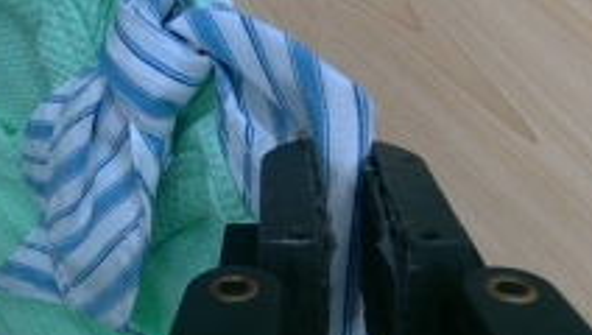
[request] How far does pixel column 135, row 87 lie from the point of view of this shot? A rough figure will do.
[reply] 9 centimeters
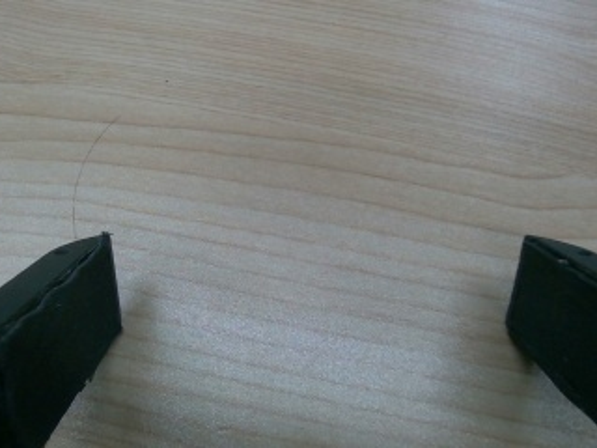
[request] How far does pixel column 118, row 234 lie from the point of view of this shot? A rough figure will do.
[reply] 10 centimeters
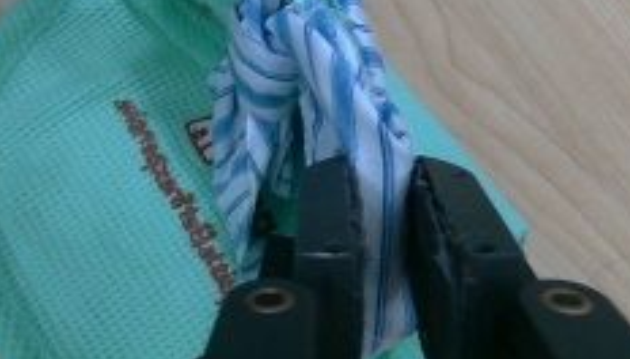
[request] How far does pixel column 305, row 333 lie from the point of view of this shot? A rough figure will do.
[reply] 6 centimeters
